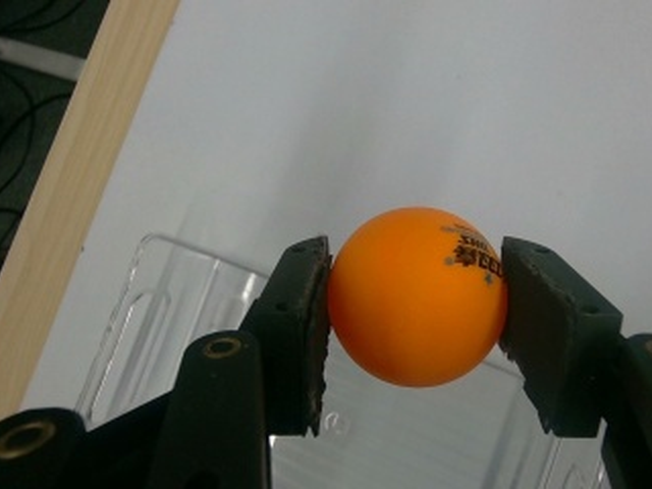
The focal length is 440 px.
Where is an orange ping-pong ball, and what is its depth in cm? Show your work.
Location: (416, 298)
Edge pixels: (417, 208), (417, 386)
Size in the image = 386 - 208 = 178 px
Real size: about 3.3 cm
Depth = focal length * real size / size in the image = 440 * 3.3 / 178 = 8.2 cm
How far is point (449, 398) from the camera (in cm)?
27.5
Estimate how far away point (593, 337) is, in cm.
6.7
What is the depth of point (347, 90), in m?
0.327
